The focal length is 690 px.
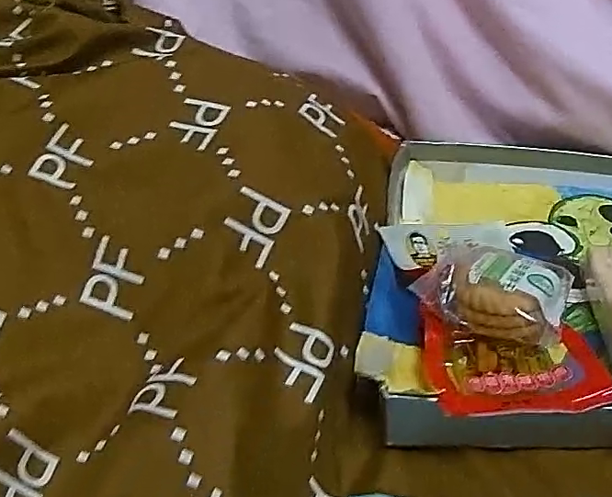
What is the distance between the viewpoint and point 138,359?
0.29 meters

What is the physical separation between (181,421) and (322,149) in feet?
0.56

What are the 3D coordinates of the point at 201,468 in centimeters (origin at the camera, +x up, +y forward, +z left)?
(-7.8, 23.8, 4.0)

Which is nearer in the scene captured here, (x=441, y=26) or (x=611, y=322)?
(x=611, y=322)

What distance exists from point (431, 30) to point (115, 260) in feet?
0.98

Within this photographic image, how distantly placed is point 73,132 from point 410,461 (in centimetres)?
23.1

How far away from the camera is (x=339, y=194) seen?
0.35 metres

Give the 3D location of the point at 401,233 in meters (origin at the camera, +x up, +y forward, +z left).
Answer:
(0.008, 0.385, -0.053)

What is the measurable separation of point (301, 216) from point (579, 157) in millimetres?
249

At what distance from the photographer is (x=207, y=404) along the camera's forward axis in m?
0.26

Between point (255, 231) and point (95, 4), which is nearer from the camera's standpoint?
point (255, 231)

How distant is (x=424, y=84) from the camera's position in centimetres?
47.8

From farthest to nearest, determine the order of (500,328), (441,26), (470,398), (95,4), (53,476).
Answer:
1. (441,26)
2. (95,4)
3. (500,328)
4. (470,398)
5. (53,476)

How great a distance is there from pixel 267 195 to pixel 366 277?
0.07m

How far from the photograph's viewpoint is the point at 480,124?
0.49m

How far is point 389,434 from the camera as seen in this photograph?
304 mm

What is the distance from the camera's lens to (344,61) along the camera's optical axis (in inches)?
19.24

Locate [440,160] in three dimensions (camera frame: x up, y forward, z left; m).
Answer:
(0.064, 0.485, -0.095)

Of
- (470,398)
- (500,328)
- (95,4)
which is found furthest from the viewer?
(95,4)

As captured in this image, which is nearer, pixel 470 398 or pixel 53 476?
pixel 53 476

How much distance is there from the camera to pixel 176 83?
0.36 meters

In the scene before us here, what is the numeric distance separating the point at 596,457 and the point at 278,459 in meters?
0.15

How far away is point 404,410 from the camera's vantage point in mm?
292
